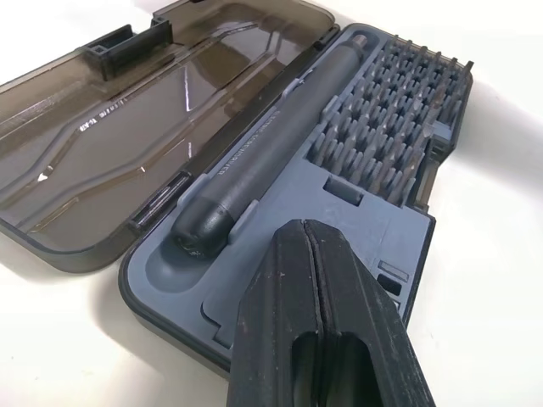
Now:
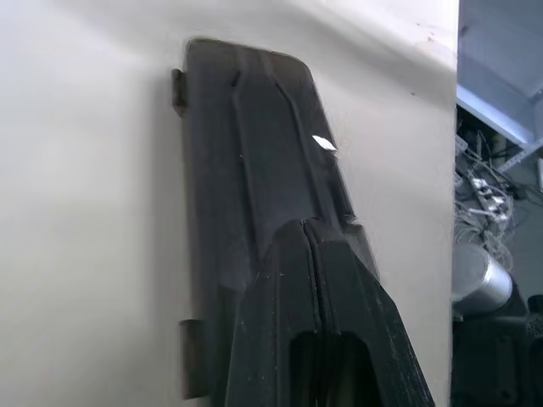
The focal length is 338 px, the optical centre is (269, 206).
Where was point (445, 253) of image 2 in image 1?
out of view
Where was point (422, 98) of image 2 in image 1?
out of view
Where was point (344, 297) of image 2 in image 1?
on the gripper
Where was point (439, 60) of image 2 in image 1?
out of view
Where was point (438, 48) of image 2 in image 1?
out of view
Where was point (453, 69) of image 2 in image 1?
out of view
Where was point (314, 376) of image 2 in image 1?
on the gripper
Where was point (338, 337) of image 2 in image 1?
on the gripper
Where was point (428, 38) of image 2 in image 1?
out of view
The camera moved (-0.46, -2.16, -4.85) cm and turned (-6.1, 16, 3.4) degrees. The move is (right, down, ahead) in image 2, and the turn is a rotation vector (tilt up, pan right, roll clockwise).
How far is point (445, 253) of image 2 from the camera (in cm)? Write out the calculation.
Match in image 1: out of view, so can't triangulate
Estimated depth ≈ 21.6 cm
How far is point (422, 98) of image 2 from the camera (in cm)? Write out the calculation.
Match in image 1: out of view, so can't triangulate
Estimated depth ≈ 29.0 cm
